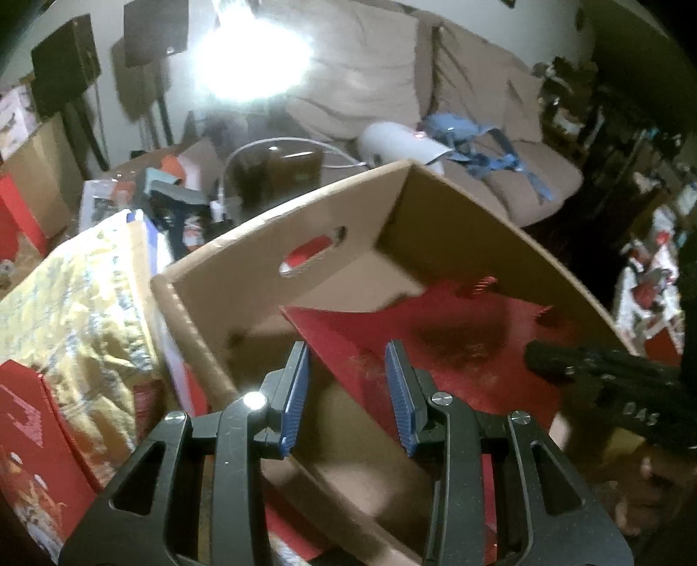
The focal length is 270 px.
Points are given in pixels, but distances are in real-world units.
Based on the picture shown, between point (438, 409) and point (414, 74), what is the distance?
1.055m

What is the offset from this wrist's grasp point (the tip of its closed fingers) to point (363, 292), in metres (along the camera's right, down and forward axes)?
(0.017, -0.021, 0.139)

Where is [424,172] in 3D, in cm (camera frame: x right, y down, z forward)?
(7.3, -9.9, 22.6)

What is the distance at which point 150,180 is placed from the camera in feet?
1.361

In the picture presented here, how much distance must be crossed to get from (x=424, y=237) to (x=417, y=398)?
209 mm

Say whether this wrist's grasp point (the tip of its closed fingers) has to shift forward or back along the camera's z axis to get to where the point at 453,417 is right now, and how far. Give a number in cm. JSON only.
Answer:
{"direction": "back", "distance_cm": 6.3}

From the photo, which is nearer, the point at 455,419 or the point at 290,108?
the point at 455,419

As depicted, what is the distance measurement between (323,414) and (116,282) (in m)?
0.188

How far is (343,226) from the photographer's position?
225mm

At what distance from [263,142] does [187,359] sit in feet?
0.964

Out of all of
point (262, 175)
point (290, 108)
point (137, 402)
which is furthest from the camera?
point (290, 108)

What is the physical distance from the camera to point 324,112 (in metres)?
0.590

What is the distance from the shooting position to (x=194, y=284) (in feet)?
0.452

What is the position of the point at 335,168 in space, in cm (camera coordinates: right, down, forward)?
(-2.4, -25.1, 57.2)

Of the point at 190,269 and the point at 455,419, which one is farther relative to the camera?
the point at 190,269

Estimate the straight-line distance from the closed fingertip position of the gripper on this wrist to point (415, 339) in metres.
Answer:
0.054

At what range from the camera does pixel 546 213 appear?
0.799 meters

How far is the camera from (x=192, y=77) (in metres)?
0.597

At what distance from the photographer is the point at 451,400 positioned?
76mm

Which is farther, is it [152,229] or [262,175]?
[262,175]

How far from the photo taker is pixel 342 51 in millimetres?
535

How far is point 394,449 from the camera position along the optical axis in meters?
0.176

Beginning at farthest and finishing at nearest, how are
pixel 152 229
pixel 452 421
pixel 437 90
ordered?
pixel 437 90 → pixel 152 229 → pixel 452 421

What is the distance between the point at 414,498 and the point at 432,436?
0.503 feet

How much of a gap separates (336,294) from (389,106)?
2.271ft

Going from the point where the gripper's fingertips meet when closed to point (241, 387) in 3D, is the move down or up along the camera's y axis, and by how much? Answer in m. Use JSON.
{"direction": "down", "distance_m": 0.053}

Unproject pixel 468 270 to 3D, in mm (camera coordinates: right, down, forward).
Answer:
(119, -9, 242)
